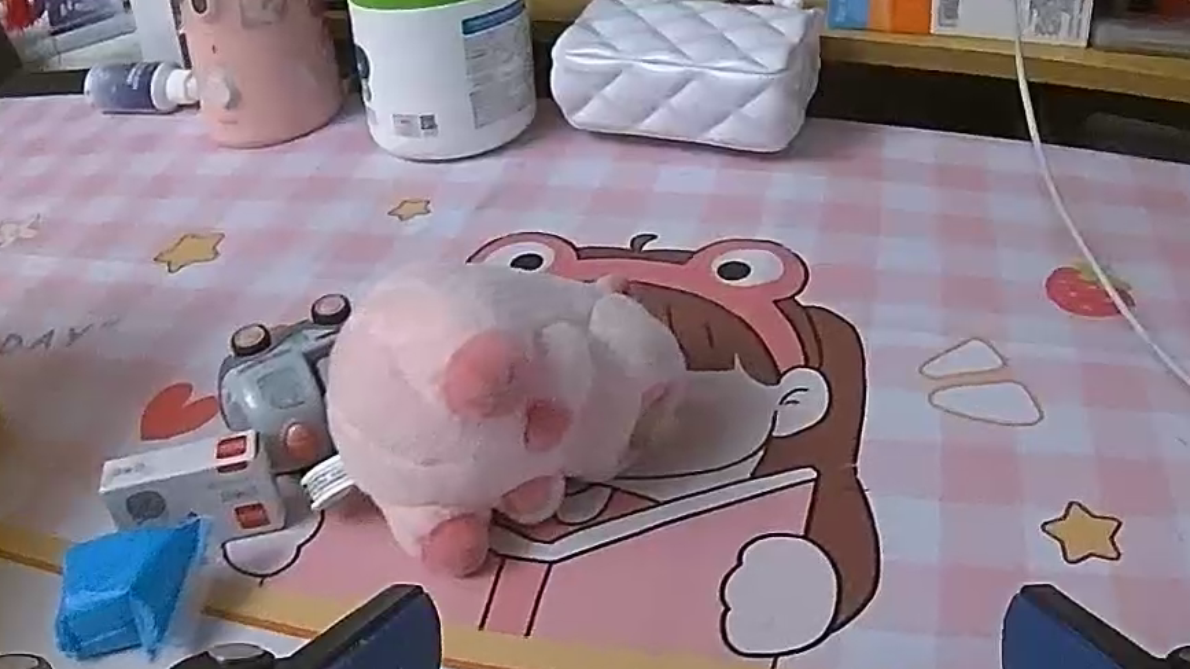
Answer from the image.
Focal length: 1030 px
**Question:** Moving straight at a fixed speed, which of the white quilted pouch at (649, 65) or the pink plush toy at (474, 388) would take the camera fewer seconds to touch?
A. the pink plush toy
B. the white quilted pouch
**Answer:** A

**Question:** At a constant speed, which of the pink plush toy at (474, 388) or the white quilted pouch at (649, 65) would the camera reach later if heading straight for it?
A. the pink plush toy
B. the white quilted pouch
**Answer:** B

